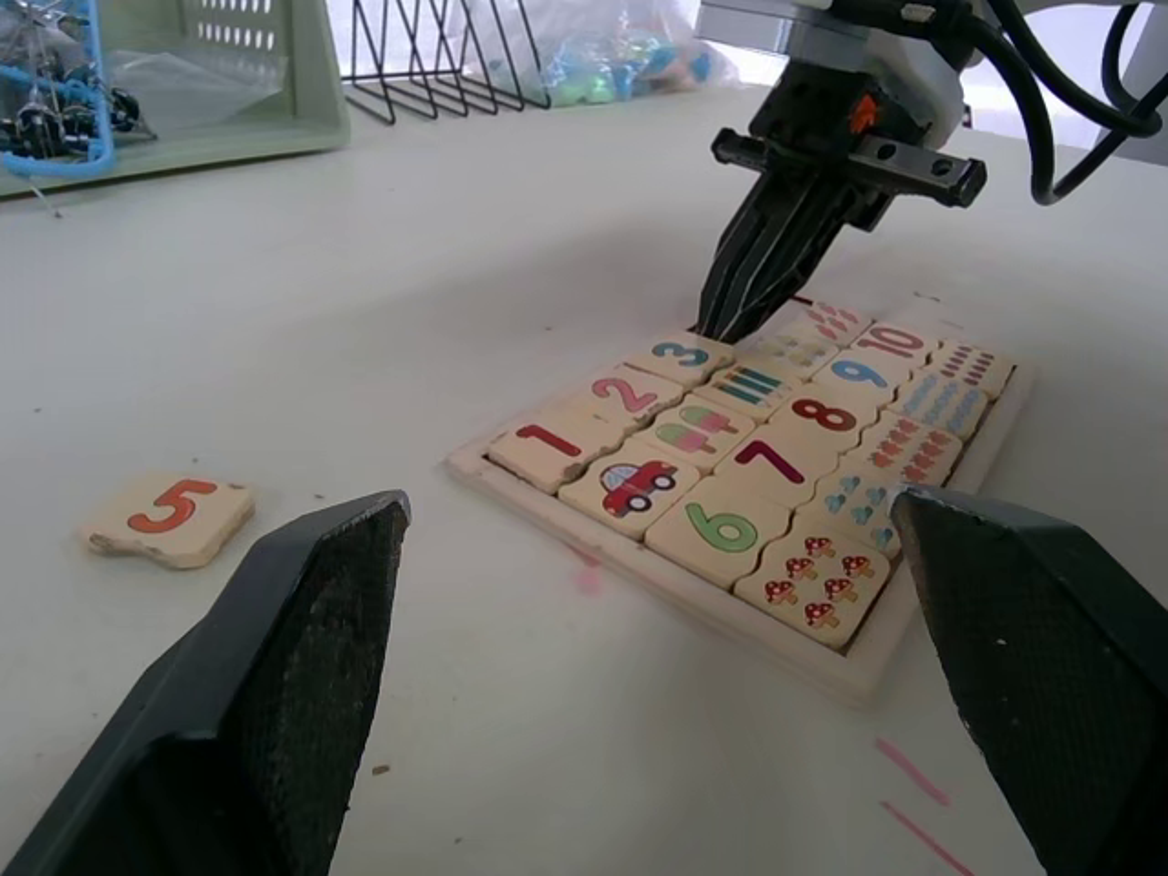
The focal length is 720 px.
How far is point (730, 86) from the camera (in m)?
0.783
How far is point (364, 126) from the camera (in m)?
0.547
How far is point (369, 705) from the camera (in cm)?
8.6
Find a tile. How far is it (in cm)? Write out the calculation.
Location: (716, 530)
Edge pixels: (676, 505), (759, 551)
Size in the image = √((759 − 676)² + (551 − 505)²) = 95 px
Physical size ≈ 2.5 cm
Distance = focal length × physical size ÷ size in the image = 720 × 2.5 ÷ 95 = 18.9 cm
